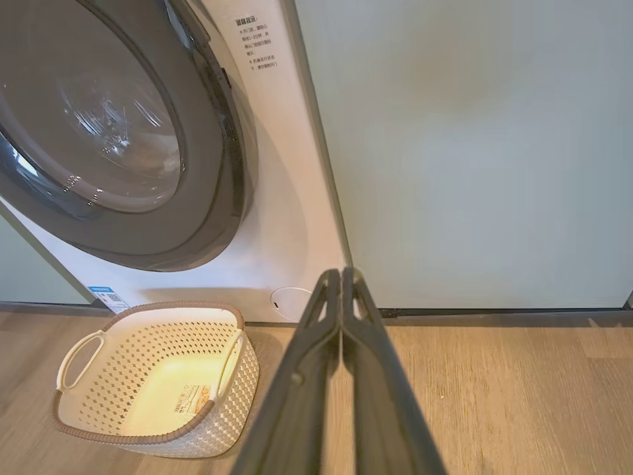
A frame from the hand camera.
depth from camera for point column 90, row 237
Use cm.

54.4 cm

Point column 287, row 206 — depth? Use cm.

44.8 cm

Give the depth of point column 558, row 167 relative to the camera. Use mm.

338 mm

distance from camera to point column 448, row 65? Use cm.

29.3 cm

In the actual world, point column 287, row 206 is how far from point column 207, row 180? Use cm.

10.7 cm

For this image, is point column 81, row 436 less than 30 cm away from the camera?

no

